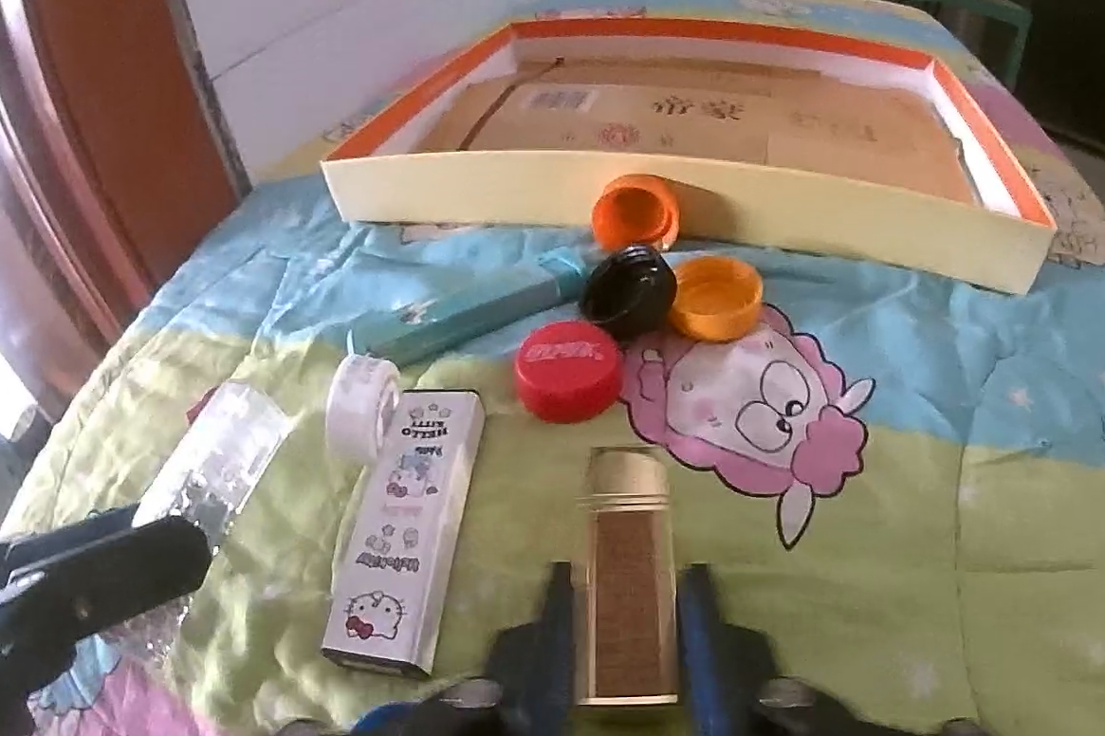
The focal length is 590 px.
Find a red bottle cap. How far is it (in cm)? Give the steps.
Position in the image: (568, 370)
Edges: (512, 371), (623, 371)
Apparent size = 623 - 512 = 111 px
True size ≈ 3.0 cm
Distance = focal length * true size / apparent size = 590 * 3.0 / 111 = 15.9 cm
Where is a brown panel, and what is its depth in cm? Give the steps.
Position in the image: (628, 586)
Edges: (592, 605), (660, 603)
Apparent size = sqrt((660 - 592)^2 + (605 - 603)^2) = 68 px
True size ≈ 1.3 cm
Distance = focal length * true size / apparent size = 590 * 1.3 / 68 = 11.3 cm
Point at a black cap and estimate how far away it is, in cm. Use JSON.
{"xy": [630, 292], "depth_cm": 16.9}
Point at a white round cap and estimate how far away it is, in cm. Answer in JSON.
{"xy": [359, 406], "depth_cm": 13.6}
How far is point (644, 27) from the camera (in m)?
0.329
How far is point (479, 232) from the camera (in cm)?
21.2
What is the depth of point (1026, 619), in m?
0.116
